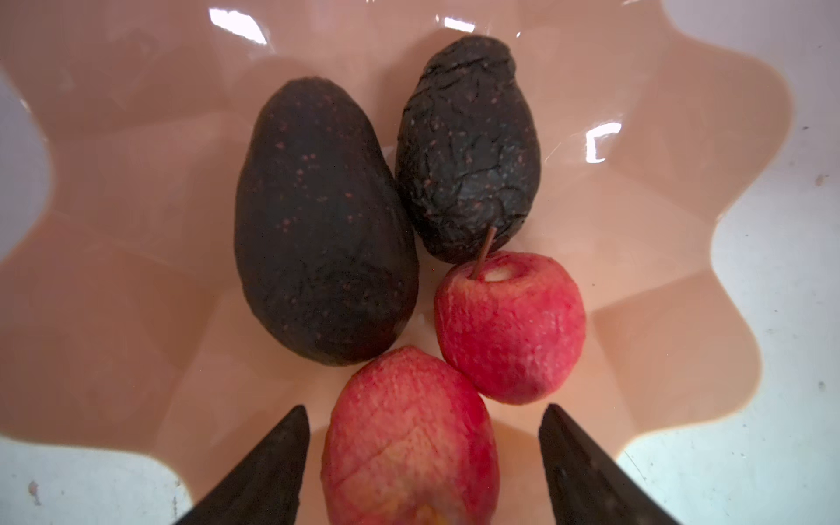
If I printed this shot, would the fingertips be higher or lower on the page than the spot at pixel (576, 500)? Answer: Higher.
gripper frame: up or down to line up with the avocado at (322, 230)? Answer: Up.
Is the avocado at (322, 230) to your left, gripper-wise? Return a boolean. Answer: True
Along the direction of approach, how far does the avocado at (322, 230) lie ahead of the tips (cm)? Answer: 2.3 centimetres.
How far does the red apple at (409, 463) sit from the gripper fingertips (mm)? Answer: 13 millimetres.
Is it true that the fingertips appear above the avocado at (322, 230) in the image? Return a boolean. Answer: False.
